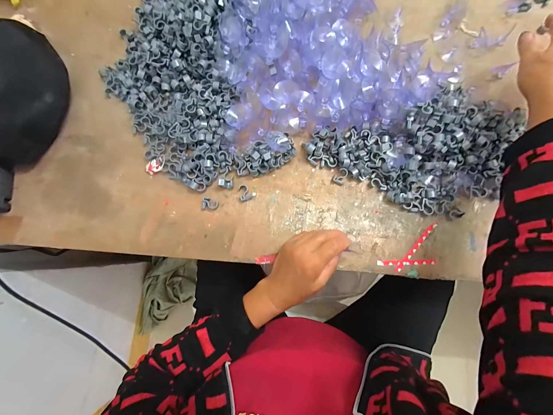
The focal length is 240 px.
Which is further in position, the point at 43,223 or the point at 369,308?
the point at 369,308

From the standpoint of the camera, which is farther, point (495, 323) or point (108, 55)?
point (108, 55)

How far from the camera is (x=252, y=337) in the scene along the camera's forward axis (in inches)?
14.05

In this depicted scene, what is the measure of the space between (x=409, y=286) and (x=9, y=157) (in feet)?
2.547

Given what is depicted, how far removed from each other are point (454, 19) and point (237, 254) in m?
0.581

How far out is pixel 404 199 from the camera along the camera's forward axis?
371 mm

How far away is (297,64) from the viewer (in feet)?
1.341

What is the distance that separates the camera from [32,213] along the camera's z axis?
38.9 cm

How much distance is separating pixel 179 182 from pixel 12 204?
10.71 inches

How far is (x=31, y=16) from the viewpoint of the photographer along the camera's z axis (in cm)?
46.1

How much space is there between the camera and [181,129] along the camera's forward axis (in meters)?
0.386

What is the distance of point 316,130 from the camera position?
393 mm

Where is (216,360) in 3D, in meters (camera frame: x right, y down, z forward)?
(-0.080, 0.203, 0.317)

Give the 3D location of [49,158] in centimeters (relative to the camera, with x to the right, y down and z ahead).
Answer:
(-38.8, -8.3, 40.9)

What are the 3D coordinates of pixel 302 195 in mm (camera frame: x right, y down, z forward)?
(42, -18, 388)

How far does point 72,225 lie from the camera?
0.386 meters

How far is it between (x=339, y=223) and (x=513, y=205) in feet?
0.648

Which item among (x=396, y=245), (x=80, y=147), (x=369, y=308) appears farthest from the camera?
(x=369, y=308)

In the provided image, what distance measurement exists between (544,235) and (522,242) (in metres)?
0.016

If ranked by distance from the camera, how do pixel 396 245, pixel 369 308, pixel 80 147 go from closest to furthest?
pixel 396 245 → pixel 80 147 → pixel 369 308

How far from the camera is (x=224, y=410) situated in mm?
247

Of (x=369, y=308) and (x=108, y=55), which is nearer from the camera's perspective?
(x=108, y=55)

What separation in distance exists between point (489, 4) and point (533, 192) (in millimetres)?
454
